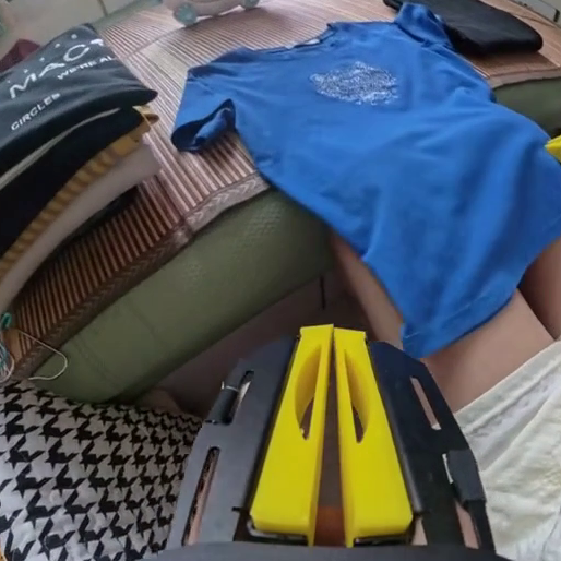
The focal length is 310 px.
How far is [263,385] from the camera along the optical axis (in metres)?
0.09

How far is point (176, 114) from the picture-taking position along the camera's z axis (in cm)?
49.7

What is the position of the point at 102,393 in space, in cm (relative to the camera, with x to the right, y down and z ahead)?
(-25.2, 13.9, 37.1)

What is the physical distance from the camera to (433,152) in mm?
316

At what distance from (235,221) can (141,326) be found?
0.585 ft

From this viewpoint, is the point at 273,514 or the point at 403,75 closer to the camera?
the point at 273,514

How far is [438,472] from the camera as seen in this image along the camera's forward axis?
58 millimetres

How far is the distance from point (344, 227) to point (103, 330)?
1.049ft

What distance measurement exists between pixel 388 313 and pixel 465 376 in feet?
0.35

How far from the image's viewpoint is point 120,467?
0.985 ft

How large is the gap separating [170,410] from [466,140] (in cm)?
61.6

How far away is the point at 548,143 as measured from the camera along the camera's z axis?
26.8cm

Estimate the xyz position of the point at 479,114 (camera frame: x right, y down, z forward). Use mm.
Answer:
(255, -247, 340)

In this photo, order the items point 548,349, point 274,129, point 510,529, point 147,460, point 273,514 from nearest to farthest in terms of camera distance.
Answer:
point 273,514
point 510,529
point 548,349
point 147,460
point 274,129

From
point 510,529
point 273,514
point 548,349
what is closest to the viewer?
point 273,514

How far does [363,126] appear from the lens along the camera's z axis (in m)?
0.41

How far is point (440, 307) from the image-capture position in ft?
0.88

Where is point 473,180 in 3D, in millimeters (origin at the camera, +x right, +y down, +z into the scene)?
(204, -121, 292)

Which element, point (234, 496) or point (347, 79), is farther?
point (347, 79)

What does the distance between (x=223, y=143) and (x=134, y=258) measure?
0.21 meters

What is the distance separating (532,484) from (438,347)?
156 millimetres

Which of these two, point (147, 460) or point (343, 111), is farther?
point (343, 111)

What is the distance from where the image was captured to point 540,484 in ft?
0.50
